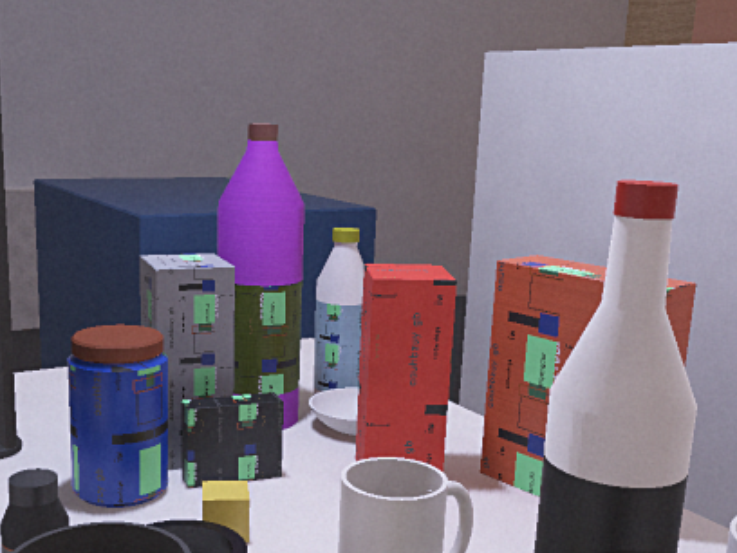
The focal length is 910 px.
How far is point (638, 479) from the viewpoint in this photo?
1.528 feet

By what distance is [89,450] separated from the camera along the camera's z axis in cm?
73.3

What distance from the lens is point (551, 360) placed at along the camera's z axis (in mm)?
790

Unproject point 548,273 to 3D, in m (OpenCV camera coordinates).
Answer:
(0.152, -0.002, 0.785)

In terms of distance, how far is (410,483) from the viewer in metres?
0.614

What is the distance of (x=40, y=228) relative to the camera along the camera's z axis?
6.842ft

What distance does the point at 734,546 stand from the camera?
1.682 feet

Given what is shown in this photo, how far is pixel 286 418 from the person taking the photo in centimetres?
94.8

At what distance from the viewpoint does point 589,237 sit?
4.189 feet

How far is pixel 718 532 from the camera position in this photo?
762 mm
